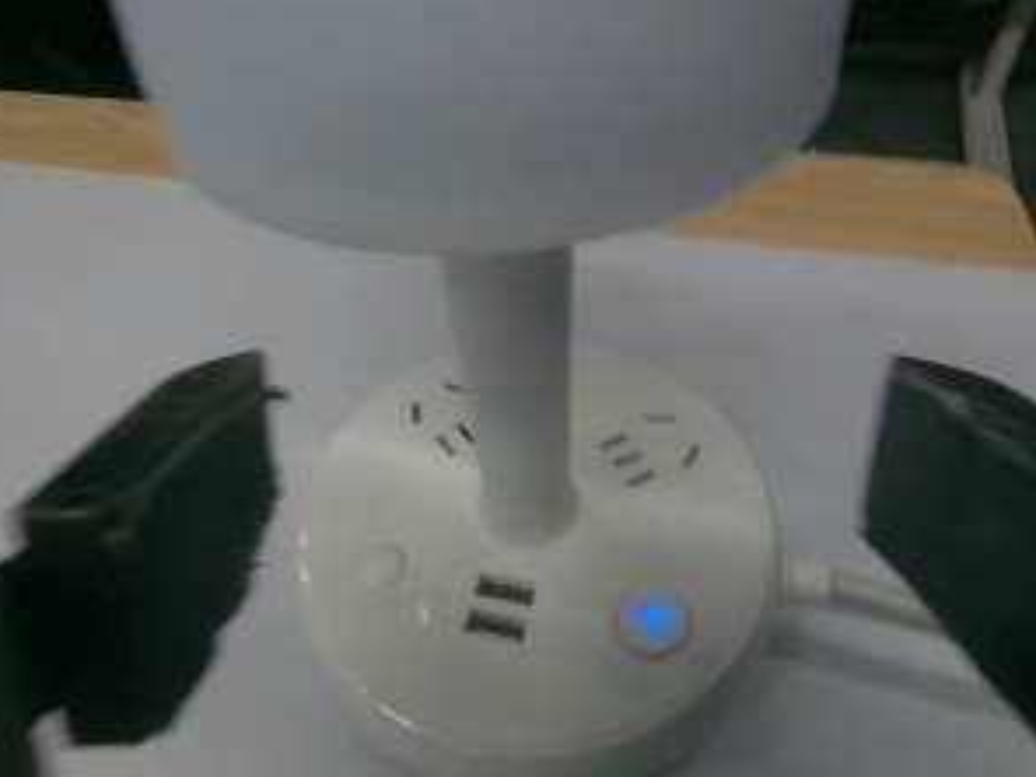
> Seen from the camera, which is farther off, the round button at (x=649, y=617) or the lamp stem?
A) the lamp stem B) the round button
B
> will need to grip the round button at (x=649, y=617), how wide is it
0.016 meters
> Could you tell me how far apart the lamp stem at (x=505, y=288) and the round button at (x=649, y=617) really are?
A) 0.084 meters B) 0.152 meters
A
